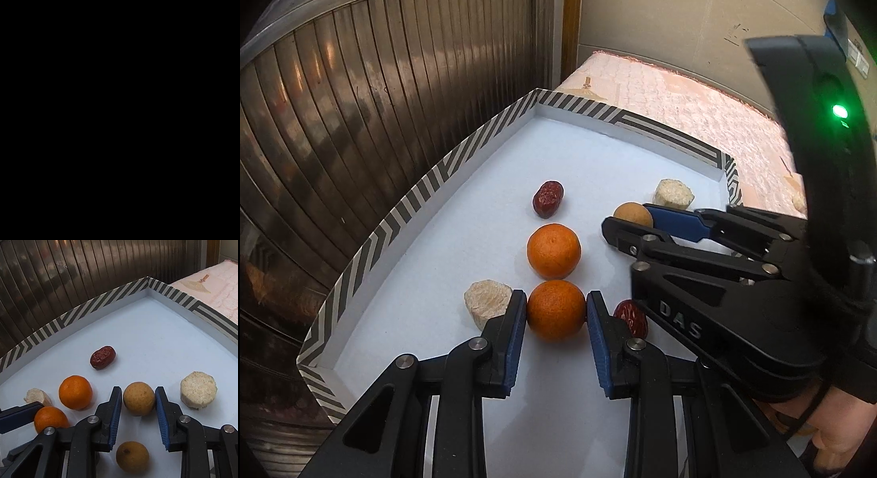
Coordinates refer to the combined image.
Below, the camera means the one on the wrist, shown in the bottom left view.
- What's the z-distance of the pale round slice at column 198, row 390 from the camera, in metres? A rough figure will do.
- 0.11 m
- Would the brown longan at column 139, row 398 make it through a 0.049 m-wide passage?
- Yep
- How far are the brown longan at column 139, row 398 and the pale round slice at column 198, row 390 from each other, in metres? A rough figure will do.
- 0.05 m
